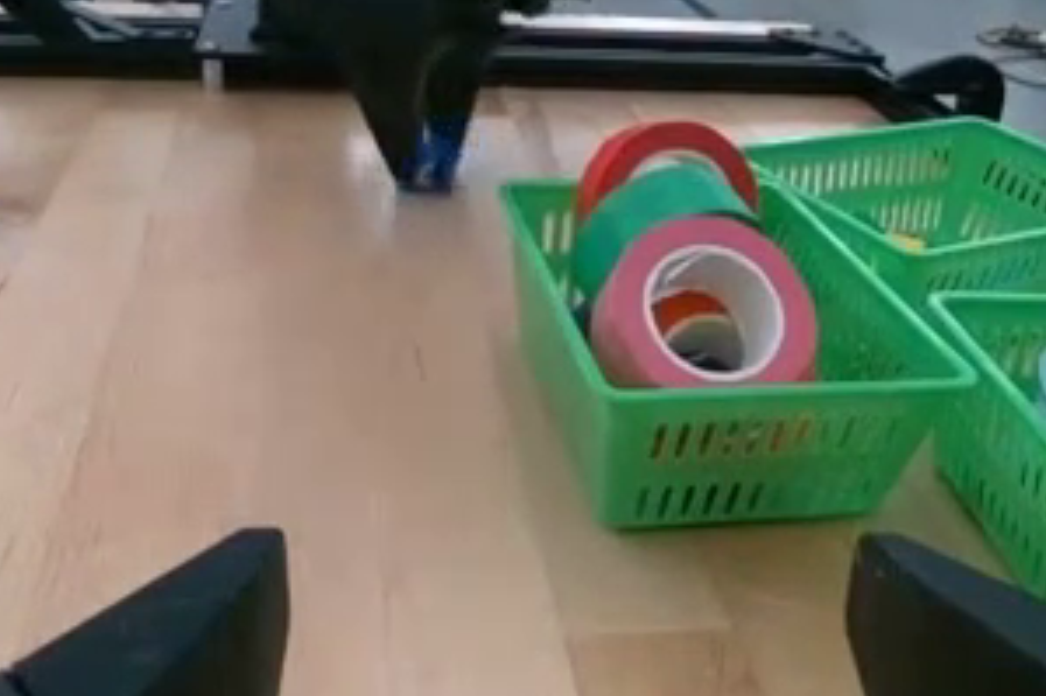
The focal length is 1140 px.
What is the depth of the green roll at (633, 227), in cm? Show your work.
True size: about 5.7 cm
Edge pixels: (570, 259), (727, 182)
Size in pixels = sqrt((727 - 570)^2 + (259 - 182)^2) = 175 px
Depth = focal length * true size / size in pixels = 1140 * 5.7 / 175 = 37.1 cm
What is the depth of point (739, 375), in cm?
32.4
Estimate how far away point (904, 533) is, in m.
0.353
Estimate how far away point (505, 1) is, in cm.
52.3
